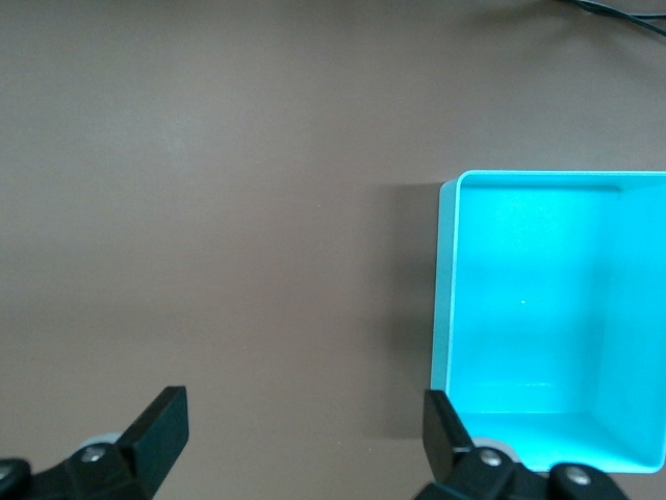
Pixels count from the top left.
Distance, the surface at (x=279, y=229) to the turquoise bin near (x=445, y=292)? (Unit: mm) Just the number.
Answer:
212
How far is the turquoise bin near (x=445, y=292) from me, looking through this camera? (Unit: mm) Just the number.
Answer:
445
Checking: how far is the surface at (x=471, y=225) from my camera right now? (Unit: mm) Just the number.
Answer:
499
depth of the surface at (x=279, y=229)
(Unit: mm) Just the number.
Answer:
500
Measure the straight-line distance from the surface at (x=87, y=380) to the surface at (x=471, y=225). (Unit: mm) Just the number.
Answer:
539
